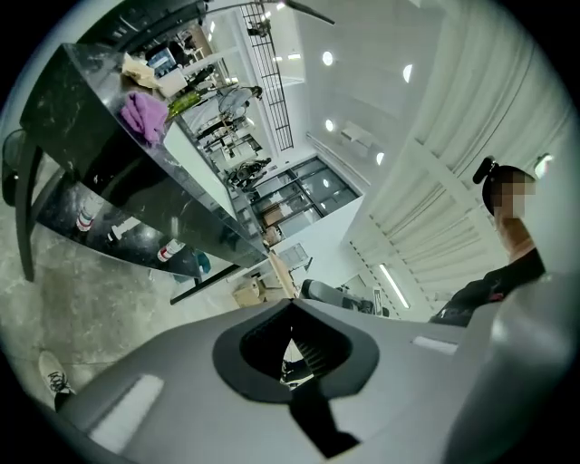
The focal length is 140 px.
**Question:** What depth would a depth sensor at the camera report for pixel [333, 262] (feet)?
**Answer:** 13.7ft

**Question:** Compute the depth of pixel [336, 199] in camera coordinates. (in feet)
**Answer:** 17.7ft

**Question:** At what distance from the camera does pixel [398, 187] appear (feet)?
**Answer:** 5.5ft

**Question:** Nearer to camera: pixel [317, 246], or pixel [244, 216]?
**Answer:** pixel [244, 216]

**Question:** What distance is pixel [305, 106] from the camera at (feet)?
**Answer:** 15.6ft

**Question:** From where this photo was taken, how far away is pixel [348, 241] (feet)?
**Answer:** 13.6ft

**Question:** From pixel [333, 262], how far is pixel [398, 187] (feet)?
**Answer:** 9.8ft

